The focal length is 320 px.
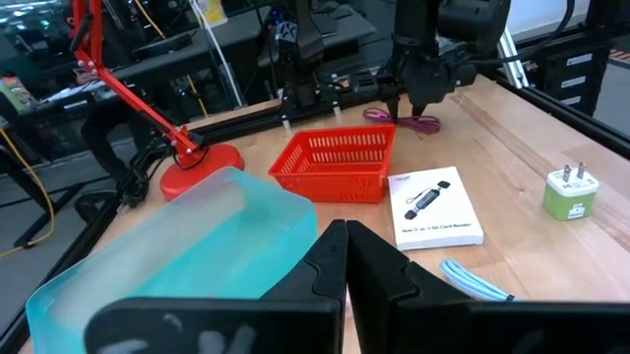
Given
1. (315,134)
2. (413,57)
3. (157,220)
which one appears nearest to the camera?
(157,220)

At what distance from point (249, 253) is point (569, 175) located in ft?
1.15

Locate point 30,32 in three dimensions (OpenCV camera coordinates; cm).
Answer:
(-236.6, -121.3, 259.6)

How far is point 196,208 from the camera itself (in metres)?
0.42

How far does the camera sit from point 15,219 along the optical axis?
244.9cm

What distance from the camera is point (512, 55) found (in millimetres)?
561

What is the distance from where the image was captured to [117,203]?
55.3 centimetres

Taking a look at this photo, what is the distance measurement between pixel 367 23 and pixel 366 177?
768 millimetres

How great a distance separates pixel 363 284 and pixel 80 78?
8.937 ft

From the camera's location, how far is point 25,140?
117.46 inches

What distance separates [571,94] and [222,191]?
726 mm

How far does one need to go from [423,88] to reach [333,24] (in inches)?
27.39

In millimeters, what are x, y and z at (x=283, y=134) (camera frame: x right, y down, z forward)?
(-68, -93, 645)

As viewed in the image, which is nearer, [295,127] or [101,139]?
[295,127]

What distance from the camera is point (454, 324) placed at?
1.59 inches

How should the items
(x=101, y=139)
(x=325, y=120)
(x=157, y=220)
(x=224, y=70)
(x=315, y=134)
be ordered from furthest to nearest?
1. (x=101, y=139)
2. (x=224, y=70)
3. (x=325, y=120)
4. (x=315, y=134)
5. (x=157, y=220)

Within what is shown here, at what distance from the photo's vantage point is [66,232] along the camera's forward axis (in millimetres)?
2108

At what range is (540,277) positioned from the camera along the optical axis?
0.27 metres

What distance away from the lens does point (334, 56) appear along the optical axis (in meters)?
0.93

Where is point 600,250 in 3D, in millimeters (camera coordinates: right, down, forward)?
(252, 62, 281)

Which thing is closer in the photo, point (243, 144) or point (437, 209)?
point (437, 209)

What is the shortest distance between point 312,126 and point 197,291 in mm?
386

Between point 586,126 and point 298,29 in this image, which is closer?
point 586,126
